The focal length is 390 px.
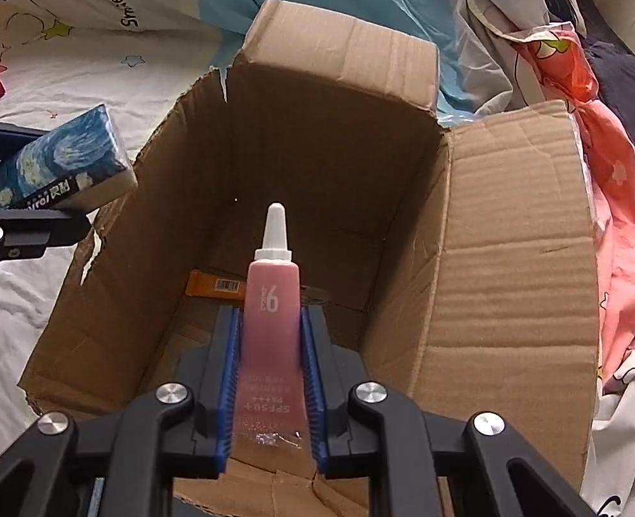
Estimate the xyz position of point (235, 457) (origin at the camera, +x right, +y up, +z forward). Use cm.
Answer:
(-5.5, -14.7, 25.6)

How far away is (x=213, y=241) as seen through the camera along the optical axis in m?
0.330

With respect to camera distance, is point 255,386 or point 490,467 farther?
point 255,386

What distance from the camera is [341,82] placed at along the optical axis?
231 millimetres

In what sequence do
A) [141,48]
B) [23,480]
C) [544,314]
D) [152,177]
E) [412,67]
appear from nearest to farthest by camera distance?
[23,480], [544,314], [152,177], [412,67], [141,48]

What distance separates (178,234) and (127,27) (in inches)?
15.99

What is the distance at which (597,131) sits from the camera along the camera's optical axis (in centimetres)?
39.8

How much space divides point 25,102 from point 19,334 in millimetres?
322

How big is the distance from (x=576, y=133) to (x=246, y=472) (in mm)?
293

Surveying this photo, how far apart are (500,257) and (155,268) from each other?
20.4 cm

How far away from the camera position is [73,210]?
130 millimetres

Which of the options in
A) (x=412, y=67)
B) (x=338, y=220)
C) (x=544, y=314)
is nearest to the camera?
(x=544, y=314)

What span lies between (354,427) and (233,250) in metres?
0.271

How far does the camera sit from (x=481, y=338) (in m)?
0.147

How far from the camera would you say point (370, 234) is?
35.3 cm

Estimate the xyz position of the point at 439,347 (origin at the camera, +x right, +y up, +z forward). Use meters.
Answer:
(0.051, -0.038, 0.157)

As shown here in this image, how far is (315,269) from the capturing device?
33.4 cm

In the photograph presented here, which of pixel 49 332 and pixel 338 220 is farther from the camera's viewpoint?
pixel 338 220

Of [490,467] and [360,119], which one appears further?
[360,119]

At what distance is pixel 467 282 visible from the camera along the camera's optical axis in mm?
165

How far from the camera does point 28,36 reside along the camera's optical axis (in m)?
0.444

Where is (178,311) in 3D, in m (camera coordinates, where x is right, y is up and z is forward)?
(-0.111, -0.045, 0.300)
